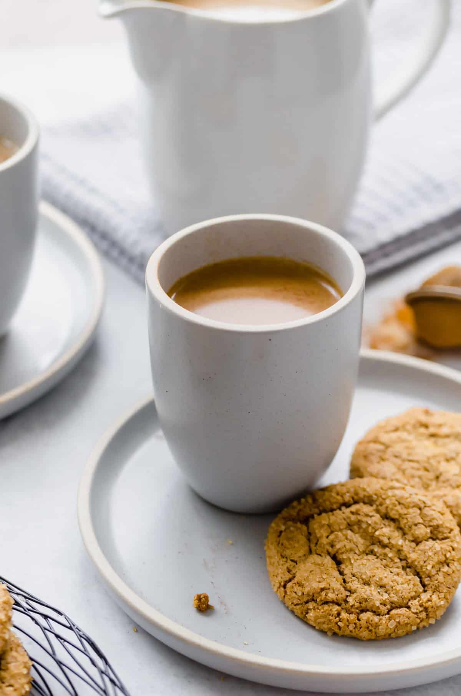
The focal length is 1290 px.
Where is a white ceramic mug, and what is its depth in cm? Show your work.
Location: (254, 372)
Edge pixels: (250, 511), (258, 215)
Span in pixels = √((258 - 250)² + (511 - 215)²) = 296 px
Actual span ≈ 10.8 cm
Distance = focal length · actual span / span in pixels = 1290 · 10.8 / 296 = 47.1 cm
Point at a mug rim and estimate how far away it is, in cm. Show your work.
Location: (254, 328)
Edge pixels: (145, 280), (365, 272)
Span in pixels = √((365 - 145)² + (280 - 272)²) = 220 px
Actual span ≈ 7.9 cm
Distance = focal length · actual span / span in pixels = 1290 · 7.9 / 220 = 46.3 cm
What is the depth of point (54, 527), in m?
0.508
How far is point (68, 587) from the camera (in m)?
0.483
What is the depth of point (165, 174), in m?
0.616
